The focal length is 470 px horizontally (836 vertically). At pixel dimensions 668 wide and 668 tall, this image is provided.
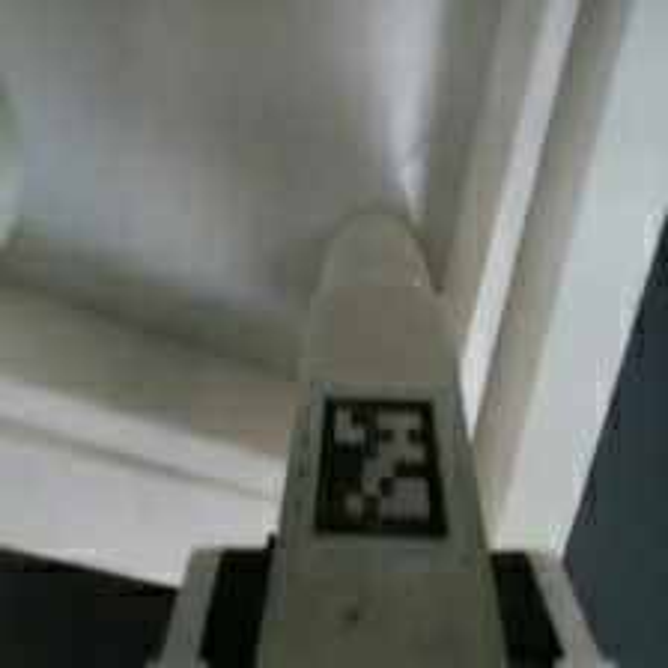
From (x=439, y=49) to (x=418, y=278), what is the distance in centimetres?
3.8

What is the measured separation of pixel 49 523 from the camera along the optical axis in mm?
126

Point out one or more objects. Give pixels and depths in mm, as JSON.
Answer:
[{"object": "leg", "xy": [577, 260], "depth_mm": 109}]

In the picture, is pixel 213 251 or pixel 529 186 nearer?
pixel 529 186

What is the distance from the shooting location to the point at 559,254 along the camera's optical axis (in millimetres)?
109

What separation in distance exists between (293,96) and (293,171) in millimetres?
11

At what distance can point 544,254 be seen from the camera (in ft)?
0.364

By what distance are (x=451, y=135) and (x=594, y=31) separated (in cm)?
3.7

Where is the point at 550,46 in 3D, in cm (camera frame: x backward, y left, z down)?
(-10.7, -4.8, -3.6)

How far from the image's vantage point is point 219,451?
123 mm

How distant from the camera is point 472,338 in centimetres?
12.4

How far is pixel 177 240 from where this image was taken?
133 millimetres

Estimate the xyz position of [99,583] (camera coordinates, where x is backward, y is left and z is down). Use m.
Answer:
(-0.167, 0.084, 0.050)

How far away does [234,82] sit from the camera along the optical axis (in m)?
0.123

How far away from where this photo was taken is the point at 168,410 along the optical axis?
124mm

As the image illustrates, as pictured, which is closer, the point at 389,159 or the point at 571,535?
the point at 389,159

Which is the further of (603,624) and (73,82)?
(603,624)

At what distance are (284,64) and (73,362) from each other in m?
0.071
